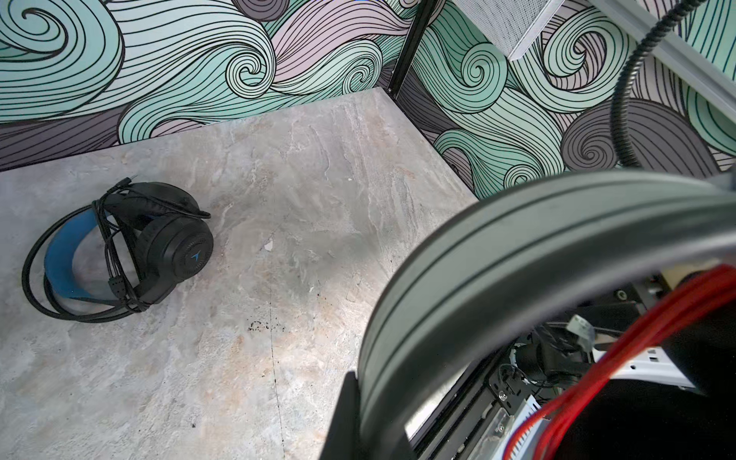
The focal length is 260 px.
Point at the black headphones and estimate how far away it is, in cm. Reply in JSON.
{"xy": [157, 214], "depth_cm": 37.6}
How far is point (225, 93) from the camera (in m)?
0.574
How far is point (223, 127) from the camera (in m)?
0.589
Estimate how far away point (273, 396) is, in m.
0.395
